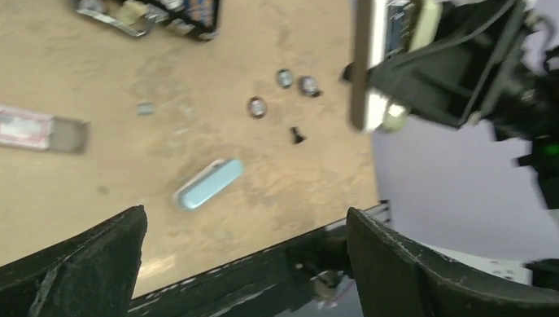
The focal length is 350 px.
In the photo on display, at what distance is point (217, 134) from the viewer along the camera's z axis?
1.818 ft

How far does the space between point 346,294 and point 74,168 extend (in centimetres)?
59.0

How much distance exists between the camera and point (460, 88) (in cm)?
25.9

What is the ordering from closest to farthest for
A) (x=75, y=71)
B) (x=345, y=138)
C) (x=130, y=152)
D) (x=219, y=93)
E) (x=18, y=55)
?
(x=18, y=55)
(x=75, y=71)
(x=130, y=152)
(x=219, y=93)
(x=345, y=138)

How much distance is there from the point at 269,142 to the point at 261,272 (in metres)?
0.23

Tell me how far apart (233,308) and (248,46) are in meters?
0.44

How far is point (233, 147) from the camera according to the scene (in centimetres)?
57.7

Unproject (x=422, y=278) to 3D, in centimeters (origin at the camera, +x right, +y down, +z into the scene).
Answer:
(3.3, 2.7, 8.1)

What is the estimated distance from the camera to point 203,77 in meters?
0.54

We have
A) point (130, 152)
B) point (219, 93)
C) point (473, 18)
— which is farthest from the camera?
point (219, 93)

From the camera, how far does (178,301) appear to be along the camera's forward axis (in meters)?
0.47

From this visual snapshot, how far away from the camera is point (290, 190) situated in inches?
26.25

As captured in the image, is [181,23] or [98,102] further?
[181,23]

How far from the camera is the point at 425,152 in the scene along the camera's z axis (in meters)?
0.84

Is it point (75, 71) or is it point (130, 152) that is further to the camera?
point (130, 152)

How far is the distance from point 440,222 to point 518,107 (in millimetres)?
606

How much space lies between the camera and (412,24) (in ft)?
0.84

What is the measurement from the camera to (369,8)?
0.24 meters

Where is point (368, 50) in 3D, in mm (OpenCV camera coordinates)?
(61, -74, 243)

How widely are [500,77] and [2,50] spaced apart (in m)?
0.47

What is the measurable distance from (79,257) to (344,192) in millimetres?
738

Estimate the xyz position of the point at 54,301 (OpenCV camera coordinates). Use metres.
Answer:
(-0.053, 0.034, 0.079)
